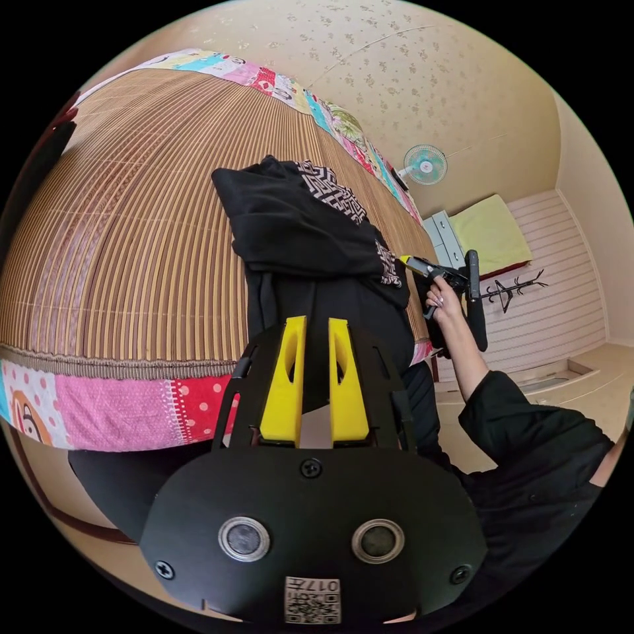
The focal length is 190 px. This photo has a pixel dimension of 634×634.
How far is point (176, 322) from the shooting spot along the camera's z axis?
0.139 meters

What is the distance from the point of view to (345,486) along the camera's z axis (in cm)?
4.1

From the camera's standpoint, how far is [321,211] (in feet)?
0.918

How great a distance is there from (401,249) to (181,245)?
752 mm

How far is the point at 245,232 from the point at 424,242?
1.323 meters

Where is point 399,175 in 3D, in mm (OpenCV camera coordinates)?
(727, -1351, 1275)

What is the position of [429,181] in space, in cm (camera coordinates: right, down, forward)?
(97.3, -126.1, 118.7)

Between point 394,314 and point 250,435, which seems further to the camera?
point 394,314

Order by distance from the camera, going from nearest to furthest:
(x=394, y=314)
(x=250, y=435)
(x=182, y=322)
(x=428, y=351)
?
1. (x=250, y=435)
2. (x=182, y=322)
3. (x=394, y=314)
4. (x=428, y=351)

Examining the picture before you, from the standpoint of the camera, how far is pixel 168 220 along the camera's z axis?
14.5 centimetres

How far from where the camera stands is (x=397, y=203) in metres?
0.944

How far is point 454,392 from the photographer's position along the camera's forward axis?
224.7 centimetres

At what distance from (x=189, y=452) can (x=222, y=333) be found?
179 millimetres

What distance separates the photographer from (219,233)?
7.34 inches

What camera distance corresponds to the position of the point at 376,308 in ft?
1.235

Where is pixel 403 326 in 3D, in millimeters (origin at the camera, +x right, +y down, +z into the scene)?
(225, 4, 469)

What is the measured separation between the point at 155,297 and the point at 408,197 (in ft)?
6.160

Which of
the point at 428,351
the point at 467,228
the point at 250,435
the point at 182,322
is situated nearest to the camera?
the point at 250,435

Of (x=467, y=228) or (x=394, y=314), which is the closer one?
(x=394, y=314)

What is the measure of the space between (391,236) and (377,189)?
315 millimetres

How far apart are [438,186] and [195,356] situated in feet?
8.647

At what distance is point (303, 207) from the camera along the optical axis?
237mm

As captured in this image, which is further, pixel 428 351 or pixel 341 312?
pixel 428 351
